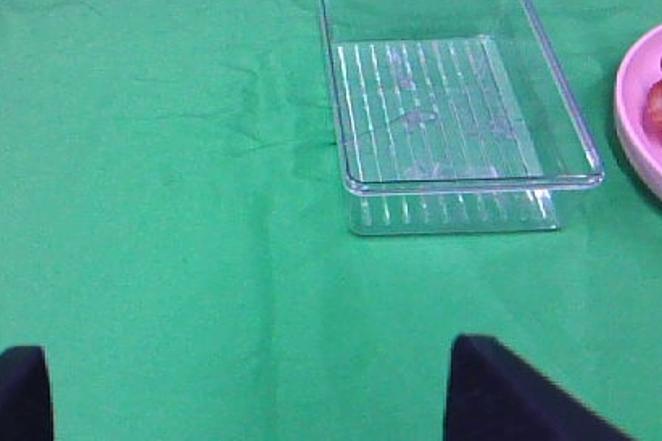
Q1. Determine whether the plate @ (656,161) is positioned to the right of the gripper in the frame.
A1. Yes

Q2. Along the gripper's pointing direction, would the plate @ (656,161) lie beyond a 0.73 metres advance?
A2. No

